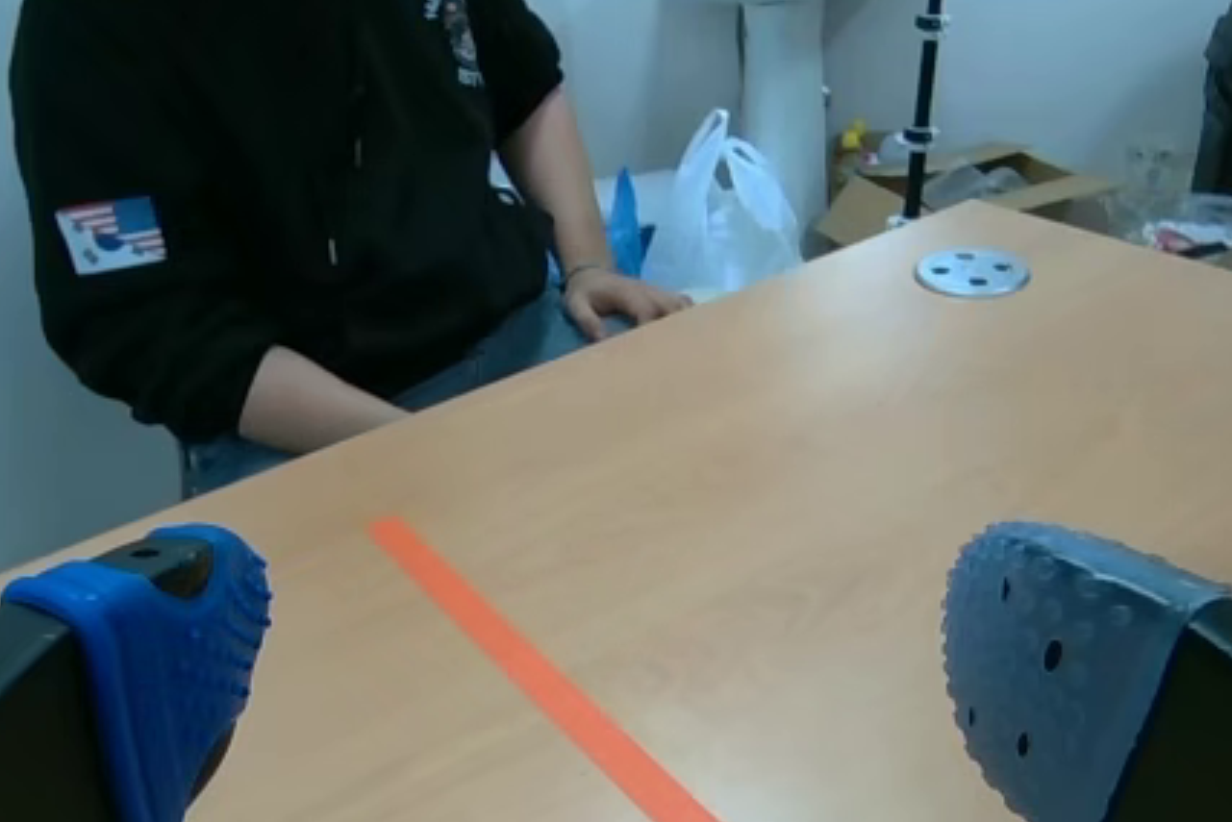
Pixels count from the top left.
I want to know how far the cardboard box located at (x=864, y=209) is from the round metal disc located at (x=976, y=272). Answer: 173.2 cm
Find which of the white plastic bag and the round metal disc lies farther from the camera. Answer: the white plastic bag
